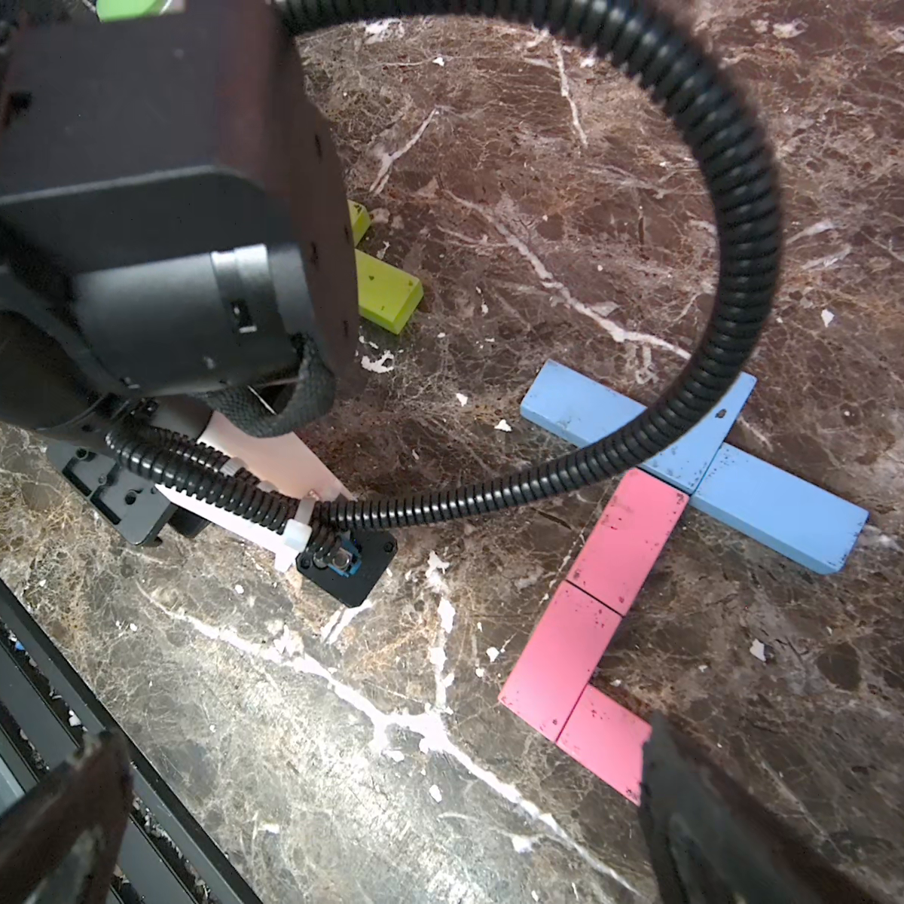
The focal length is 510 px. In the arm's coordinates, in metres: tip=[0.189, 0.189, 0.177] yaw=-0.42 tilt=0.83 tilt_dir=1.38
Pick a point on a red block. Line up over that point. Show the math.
Red block: at (606, 736)
Spot straight below the gripper: (467, 693)
Gap right in the image ≈ 0.060 m
Gap up in the image ≈ -0.014 m
Image right, in the arm's axes = (cos(yaw), sin(yaw)) = (cos(-0.42), sin(-0.42)) = (0.913, -0.408)
Image up, in the arm's axes = (-sin(yaw), cos(yaw)) = (0.408, 0.913)
Move = gap right · image right + gap up · image up = 0.060 · (0.913, -0.408) + (-0.014) · (0.408, 0.913) = (0.049, -0.037) m
Target = tip + move = (0.189, 0.189) + (0.049, -0.037) = (0.238, 0.152) m
Length of the move = √(0.049² + (-0.037)²) = 0.061 m
Already lined up (within 0.02 m)? 0.061 ≥ 0.02, so no
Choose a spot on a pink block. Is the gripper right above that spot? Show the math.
Pink block: at (636, 522)
Spot straight below the gripper: (467, 693)
Gap right in the image ≈ 0.083 m
Gap up in the image ≈ 0.071 m
Image right, in the arm's axes = (cos(yaw), sin(yaw)) = (cos(-0.42), sin(-0.42)) = (0.913, -0.408)
Image up, in the arm's axes = (-sin(yaw), cos(yaw)) = (0.408, 0.913)
Move = gap right · image right + gap up · image up = 0.083 · (0.913, -0.408) + 0.071 · (0.408, 0.913) = (0.105, 0.031) m
Target = tip + move = (0.189, 0.189) + (0.105, 0.031) = (0.294, 0.220) m
Length of the move = √(0.105² + 0.031²) = 0.109 m
Lined up (within 0.02 m)? 0.109 ≥ 0.02, so no
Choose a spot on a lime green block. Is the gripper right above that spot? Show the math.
Lime green block: at (390, 290)
Spot straight below the gripper: (467, 693)
Gap right in the image ≈ -0.034 m
Gap up in the image ≈ 0.208 m
Image right, in the arm's axes = (cos(yaw), sin(yaw)) = (cos(-0.42), sin(-0.42)) = (0.913, -0.408)
Image up, in the arm's axes = (-sin(yaw), cos(yaw)) = (0.408, 0.913)
Move = gap right · image right + gap up · image up = -0.034 · (0.913, -0.408) + 0.208 · (0.408, 0.913) = (0.054, 0.204) m
Target = tip + move = (0.189, 0.189) + (0.054, 0.204) = (0.243, 0.393) m
Length of the move = √(0.054² + 0.204²) = 0.211 m
Lined up (within 0.02 m)? 0.211 ≥ 0.02, so no
